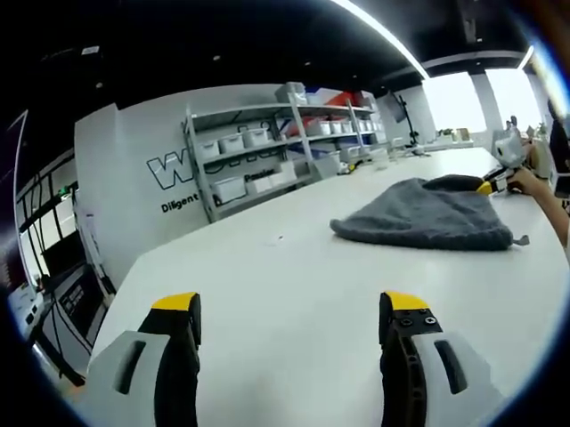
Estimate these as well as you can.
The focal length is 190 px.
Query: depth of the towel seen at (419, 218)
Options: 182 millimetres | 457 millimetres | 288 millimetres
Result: 288 millimetres
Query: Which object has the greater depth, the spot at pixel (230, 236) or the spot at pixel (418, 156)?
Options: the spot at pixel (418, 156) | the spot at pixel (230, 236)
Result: the spot at pixel (418, 156)
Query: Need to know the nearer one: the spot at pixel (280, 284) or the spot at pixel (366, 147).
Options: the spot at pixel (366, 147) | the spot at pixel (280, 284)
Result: the spot at pixel (280, 284)
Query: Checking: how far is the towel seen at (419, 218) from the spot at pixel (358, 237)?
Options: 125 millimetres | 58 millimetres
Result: 125 millimetres
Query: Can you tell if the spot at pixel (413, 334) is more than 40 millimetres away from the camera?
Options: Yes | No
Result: Yes
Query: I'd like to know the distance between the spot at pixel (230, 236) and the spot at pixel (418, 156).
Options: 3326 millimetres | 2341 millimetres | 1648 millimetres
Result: 1648 millimetres
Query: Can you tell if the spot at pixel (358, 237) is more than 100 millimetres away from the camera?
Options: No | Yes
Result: Yes
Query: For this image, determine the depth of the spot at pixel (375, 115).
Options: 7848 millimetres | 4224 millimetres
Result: 4224 millimetres
